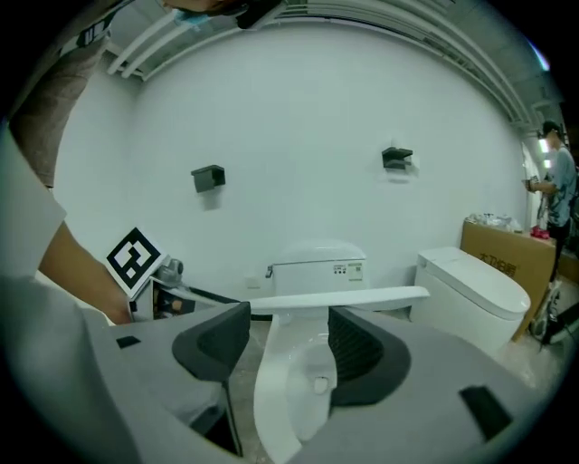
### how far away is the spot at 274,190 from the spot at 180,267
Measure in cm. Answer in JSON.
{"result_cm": 65.6}

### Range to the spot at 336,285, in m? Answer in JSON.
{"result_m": 0.490}

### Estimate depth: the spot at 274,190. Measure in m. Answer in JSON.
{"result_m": 0.761}

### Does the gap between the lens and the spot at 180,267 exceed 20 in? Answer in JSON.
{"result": false}

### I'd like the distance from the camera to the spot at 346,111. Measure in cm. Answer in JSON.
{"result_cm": 63.3}

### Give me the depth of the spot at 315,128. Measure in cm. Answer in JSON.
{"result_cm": 67.2}

